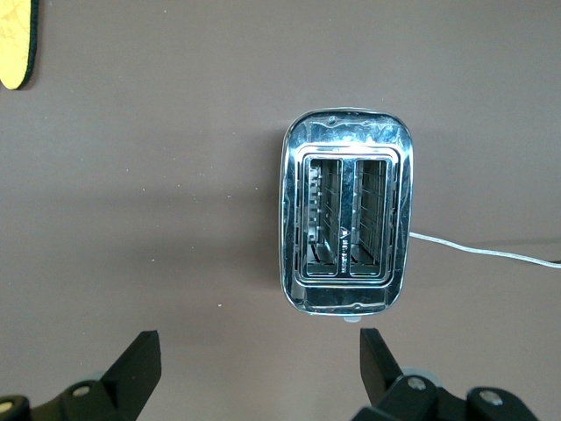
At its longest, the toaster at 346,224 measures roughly twenty-five centimetres.
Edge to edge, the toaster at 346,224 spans sixteen centimetres.
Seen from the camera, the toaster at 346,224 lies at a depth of forty centimetres.
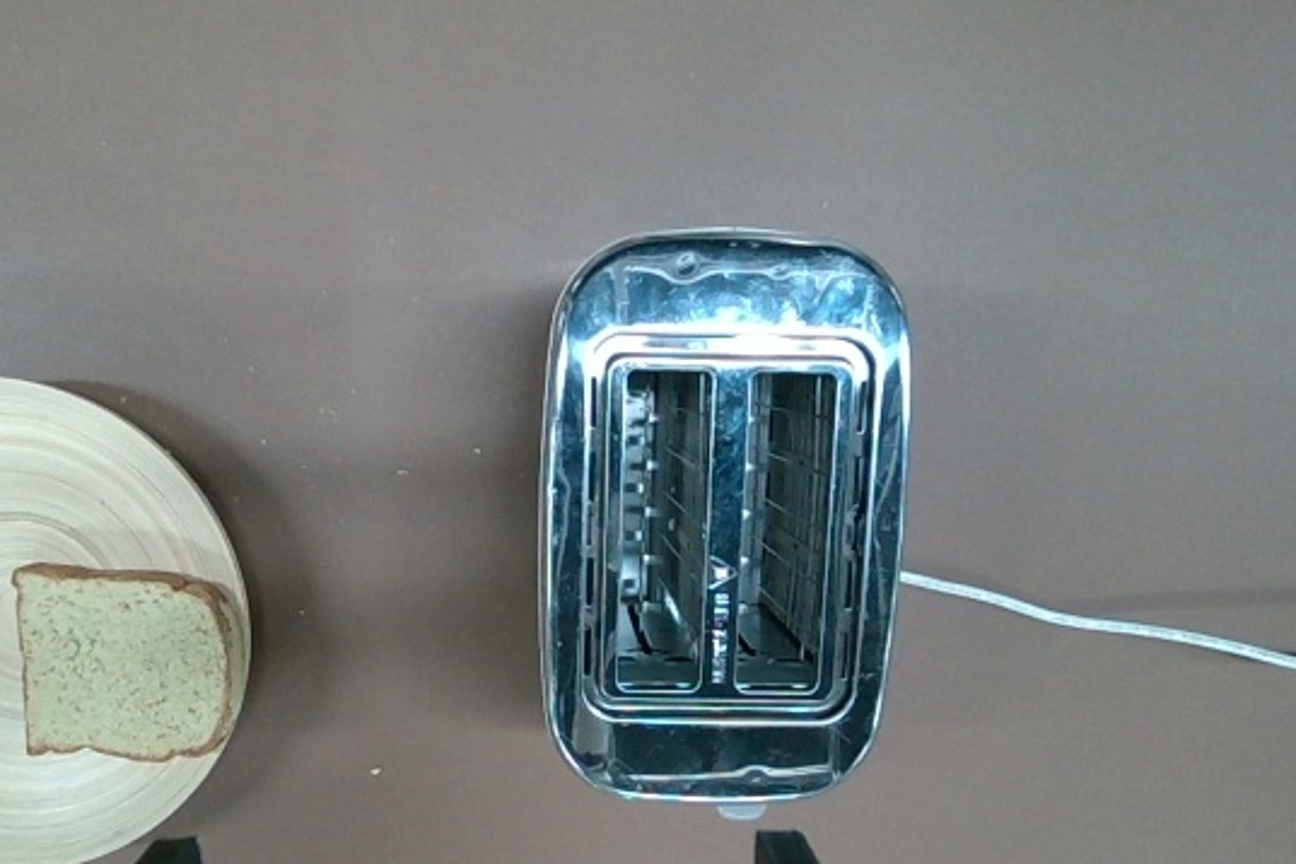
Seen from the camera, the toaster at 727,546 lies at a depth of forty centimetres.
